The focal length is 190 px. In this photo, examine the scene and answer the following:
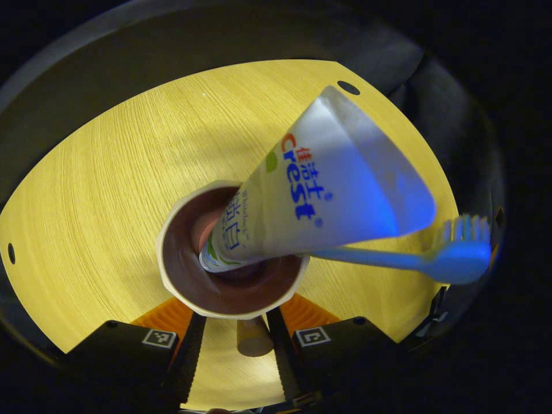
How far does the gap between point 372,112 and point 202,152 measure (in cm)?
33.3

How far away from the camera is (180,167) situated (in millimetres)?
187

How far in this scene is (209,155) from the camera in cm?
19.7

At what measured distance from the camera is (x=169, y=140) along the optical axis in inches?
7.26

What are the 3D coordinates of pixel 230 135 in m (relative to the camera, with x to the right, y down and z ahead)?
(-0.052, -0.100, 0.206)

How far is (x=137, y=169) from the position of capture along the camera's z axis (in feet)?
0.562

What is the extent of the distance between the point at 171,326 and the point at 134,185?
18.7 cm

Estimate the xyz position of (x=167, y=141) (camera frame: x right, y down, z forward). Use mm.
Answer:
(-128, -94, 184)

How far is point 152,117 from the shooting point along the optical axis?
17.8cm

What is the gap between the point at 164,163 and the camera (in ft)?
0.596

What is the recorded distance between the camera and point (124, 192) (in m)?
0.165

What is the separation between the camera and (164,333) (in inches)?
2.04

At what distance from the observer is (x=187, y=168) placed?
0.189m

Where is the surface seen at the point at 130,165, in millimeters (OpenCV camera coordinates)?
(-174, -60, 169)

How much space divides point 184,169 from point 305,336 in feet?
0.680
